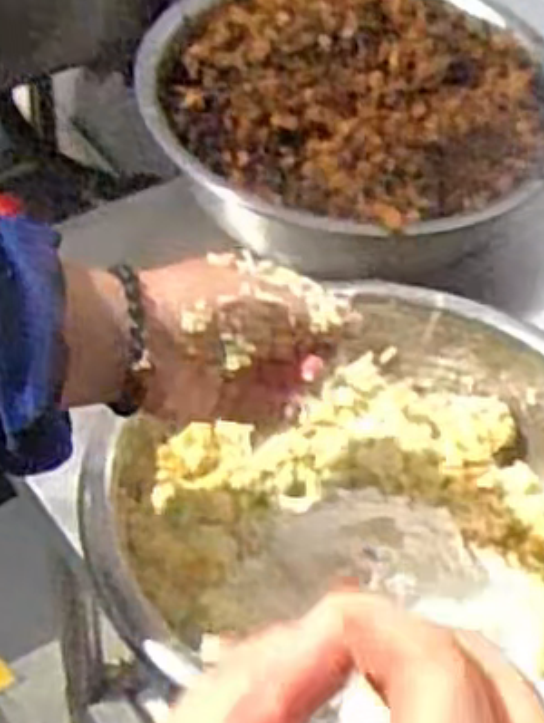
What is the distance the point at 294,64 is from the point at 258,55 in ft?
0.114

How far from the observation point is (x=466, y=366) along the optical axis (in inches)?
30.92

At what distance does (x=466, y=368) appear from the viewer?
78.6 cm

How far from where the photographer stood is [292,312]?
55.5cm

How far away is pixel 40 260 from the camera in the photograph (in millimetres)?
515

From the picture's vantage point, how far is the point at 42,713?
1.490 metres

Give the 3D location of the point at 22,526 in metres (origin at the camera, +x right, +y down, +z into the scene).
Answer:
(-0.345, 0.229, 1.658)

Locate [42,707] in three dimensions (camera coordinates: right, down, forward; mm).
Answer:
(-287, 434, 1490)

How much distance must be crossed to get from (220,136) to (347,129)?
11.4 centimetres

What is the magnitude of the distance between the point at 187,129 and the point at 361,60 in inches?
6.06

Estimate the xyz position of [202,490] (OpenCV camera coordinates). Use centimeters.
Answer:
(-4.0, 7.4, 68.1)

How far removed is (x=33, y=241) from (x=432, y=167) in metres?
0.421

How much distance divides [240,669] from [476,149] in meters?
0.699

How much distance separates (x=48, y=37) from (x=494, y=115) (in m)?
0.572

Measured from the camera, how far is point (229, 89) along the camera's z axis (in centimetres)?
93.7

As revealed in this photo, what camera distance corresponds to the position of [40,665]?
150.6 cm

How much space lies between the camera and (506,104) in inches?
36.28

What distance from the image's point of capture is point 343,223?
2.825 feet
